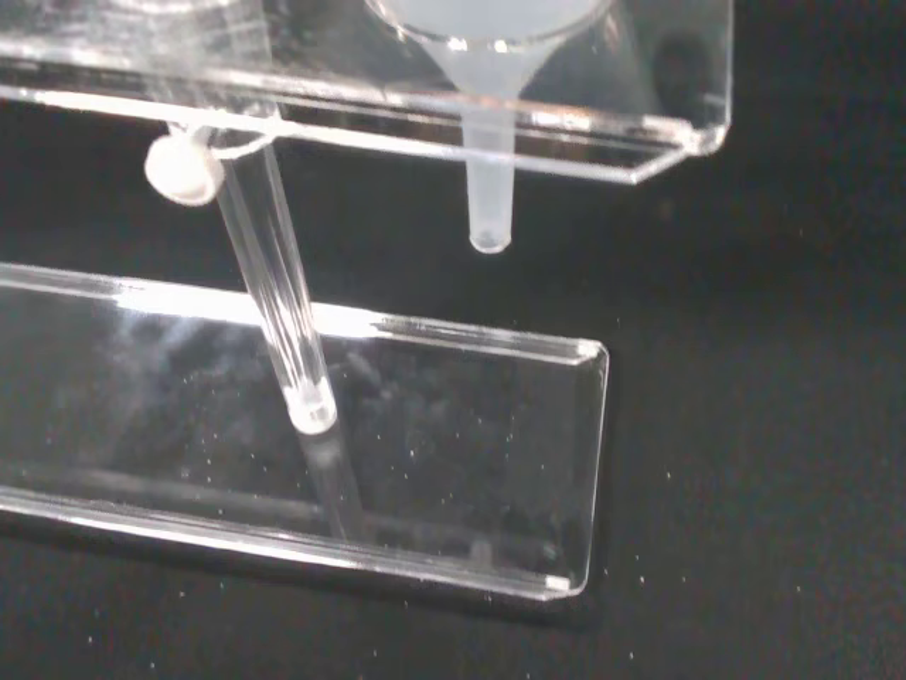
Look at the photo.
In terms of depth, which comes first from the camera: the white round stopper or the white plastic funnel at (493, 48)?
the white plastic funnel
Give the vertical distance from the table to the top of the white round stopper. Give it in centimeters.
15.1cm
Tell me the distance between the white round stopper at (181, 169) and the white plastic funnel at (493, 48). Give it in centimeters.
6.9cm
